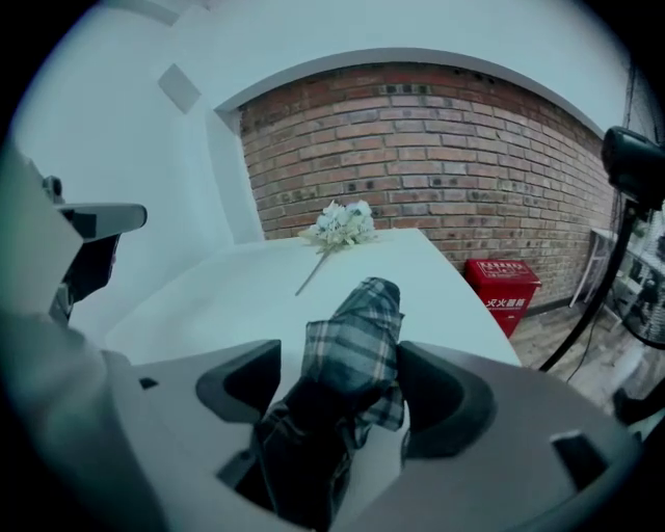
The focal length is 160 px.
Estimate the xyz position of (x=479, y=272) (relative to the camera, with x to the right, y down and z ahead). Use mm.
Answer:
(633, 41, 561)

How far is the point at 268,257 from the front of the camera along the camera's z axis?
0.428m

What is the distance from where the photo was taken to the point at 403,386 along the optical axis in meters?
0.088

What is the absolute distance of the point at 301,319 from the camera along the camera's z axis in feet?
0.647

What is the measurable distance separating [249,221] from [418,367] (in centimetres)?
88.0

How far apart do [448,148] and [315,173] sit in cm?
59.2

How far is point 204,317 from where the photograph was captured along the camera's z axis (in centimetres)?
21.6

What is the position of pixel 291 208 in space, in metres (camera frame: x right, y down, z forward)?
(-0.230, -0.274, 0.733)

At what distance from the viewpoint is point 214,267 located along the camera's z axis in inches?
16.83

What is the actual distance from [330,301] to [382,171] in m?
0.612

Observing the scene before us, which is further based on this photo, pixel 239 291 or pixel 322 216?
pixel 322 216

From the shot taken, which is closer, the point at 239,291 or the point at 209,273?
the point at 239,291

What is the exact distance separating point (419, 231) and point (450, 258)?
0.411 metres

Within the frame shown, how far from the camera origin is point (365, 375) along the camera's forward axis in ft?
0.269

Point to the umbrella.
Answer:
(353,338)

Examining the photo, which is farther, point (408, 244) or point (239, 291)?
point (408, 244)

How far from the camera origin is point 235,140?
585mm

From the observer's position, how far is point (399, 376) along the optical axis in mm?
94
